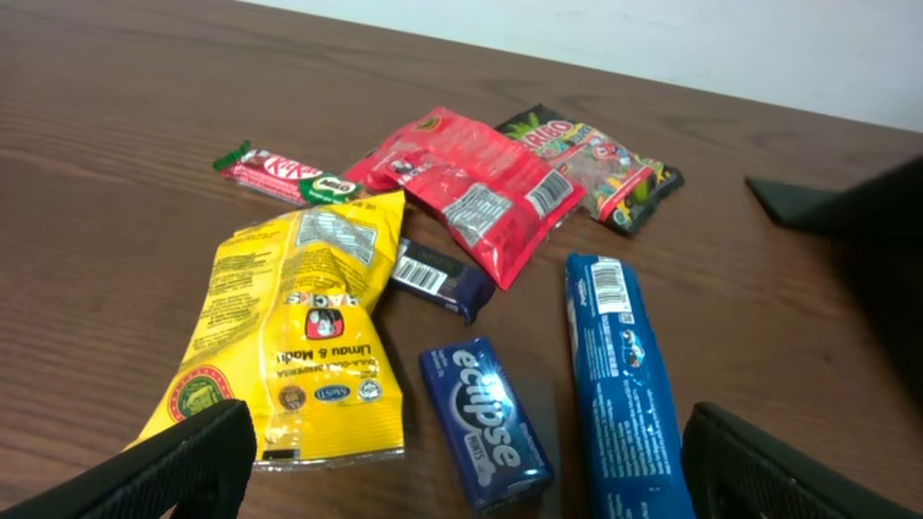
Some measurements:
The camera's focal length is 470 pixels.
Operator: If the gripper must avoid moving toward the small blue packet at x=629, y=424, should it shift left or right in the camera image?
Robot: Left.
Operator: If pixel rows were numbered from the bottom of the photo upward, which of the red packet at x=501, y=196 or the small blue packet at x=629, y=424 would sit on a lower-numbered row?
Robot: The small blue packet.
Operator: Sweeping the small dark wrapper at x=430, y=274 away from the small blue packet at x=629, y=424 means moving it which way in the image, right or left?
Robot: Left.
